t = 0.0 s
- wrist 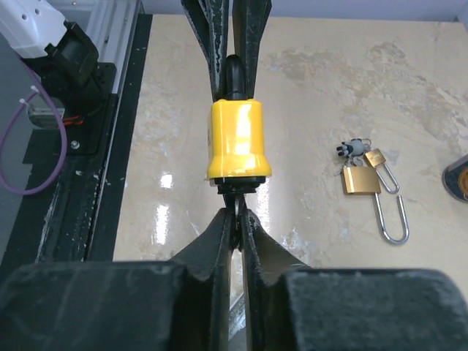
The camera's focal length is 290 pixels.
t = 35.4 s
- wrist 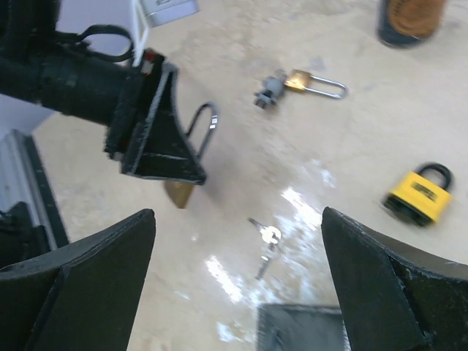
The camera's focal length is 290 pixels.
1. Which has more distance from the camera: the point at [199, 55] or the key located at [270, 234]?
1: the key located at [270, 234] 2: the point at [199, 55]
2
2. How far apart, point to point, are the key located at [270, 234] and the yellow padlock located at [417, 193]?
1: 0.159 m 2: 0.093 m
1
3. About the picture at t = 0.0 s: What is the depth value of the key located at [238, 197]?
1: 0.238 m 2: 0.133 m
2
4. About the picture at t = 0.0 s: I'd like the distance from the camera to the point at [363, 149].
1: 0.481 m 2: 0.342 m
1
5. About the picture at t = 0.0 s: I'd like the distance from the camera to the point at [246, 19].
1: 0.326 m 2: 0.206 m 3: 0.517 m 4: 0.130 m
4
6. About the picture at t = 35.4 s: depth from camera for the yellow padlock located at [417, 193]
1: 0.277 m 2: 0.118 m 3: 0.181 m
1
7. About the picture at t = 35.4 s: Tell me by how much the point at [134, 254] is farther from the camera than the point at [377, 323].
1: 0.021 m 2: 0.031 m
2
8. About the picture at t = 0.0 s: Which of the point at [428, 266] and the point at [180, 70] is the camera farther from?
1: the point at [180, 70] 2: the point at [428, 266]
1
